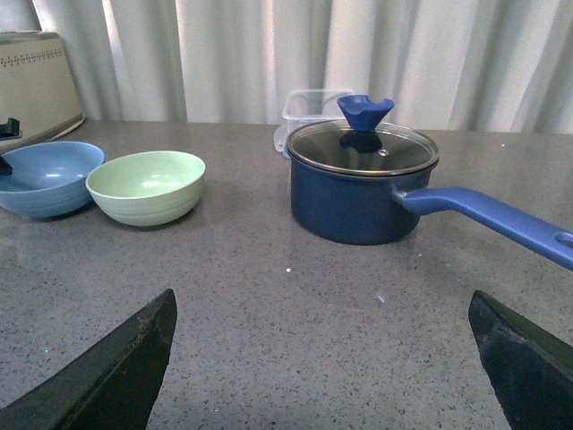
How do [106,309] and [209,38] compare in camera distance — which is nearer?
[106,309]

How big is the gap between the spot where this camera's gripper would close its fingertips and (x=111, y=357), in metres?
0.052

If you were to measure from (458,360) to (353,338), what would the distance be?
3.09 inches

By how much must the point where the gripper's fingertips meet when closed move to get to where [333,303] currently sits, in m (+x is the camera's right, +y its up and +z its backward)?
(0.033, -0.051, -0.214)

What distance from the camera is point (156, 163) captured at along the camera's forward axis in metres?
0.481

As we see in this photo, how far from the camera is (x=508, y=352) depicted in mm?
84

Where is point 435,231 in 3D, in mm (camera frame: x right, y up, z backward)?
(173, -14, -414)

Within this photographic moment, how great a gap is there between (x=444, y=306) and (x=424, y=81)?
55.1 centimetres

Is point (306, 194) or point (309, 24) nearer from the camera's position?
point (306, 194)

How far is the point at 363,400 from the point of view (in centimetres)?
23.6

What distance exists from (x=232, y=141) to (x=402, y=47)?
38.5 cm

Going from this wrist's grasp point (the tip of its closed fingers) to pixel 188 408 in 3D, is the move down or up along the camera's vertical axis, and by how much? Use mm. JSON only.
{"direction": "down", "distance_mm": 102}

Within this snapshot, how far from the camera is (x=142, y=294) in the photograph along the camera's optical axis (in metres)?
0.325

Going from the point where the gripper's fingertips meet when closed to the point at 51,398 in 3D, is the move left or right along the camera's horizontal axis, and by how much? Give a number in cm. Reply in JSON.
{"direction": "left", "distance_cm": 4.9}

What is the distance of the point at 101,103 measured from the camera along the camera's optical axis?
2.697 ft

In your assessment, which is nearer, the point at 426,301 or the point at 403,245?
the point at 426,301

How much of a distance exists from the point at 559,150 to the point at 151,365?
2.586 feet

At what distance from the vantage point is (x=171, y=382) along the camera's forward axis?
0.249 m

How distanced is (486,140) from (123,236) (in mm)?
672

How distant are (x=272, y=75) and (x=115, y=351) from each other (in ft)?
2.430

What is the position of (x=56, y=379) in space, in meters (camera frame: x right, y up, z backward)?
(-0.043, -0.030, -0.066)

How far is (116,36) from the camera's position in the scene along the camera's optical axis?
0.717 m

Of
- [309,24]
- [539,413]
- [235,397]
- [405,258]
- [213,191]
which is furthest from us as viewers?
[309,24]

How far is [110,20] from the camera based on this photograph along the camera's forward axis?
699 millimetres

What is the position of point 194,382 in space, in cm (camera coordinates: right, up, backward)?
(-6.4, -11.4, -24.8)

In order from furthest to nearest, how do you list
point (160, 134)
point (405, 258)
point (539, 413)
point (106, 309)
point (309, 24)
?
point (160, 134), point (309, 24), point (405, 258), point (106, 309), point (539, 413)

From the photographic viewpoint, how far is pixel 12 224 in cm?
43.0
